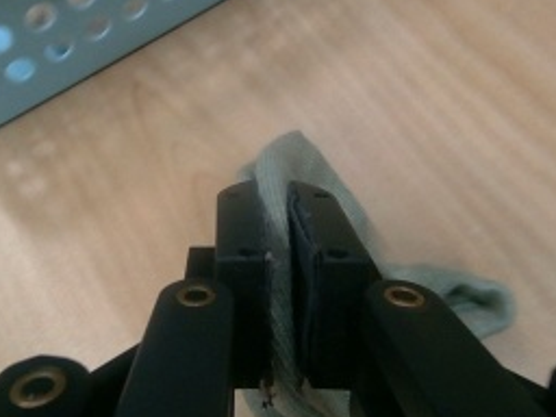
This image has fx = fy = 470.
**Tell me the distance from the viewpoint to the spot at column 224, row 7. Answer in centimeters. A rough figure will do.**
19 cm.

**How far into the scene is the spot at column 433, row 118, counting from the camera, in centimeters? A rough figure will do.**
17 cm.

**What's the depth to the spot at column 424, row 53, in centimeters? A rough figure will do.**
18 cm.

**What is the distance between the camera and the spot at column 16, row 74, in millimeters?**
150 mm.

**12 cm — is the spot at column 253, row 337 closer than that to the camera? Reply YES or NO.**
YES.

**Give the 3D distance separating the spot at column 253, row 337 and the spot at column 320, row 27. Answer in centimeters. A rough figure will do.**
14 cm.

